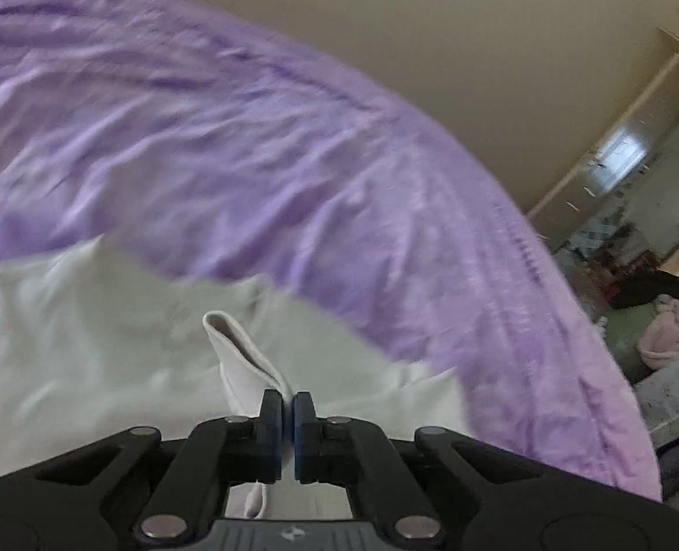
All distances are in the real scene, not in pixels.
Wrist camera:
From the spot at pixel x=481, y=131 to the spot at pixel x=191, y=128 it is 2.11m.
The spot at pixel x=625, y=310 lies at a distance from the spot at pixel x=143, y=330 of about 2.24m.
Along the optical axis, the spot at pixel x=518, y=3 is offset behind the spot at pixel x=191, y=128 by 1.18m.
Relative to the camera, the spot at pixel x=143, y=330 sits at a depth of 0.30m.
Seen from the camera, the spot at pixel x=106, y=15 lies at a depth of 0.57m.
The real-world distance between the spot at pixel x=106, y=15 and the spot at pixel x=614, y=81 is approximately 2.75m.
The range from the camera to the spot at pixel x=481, y=131 is 2.26m.
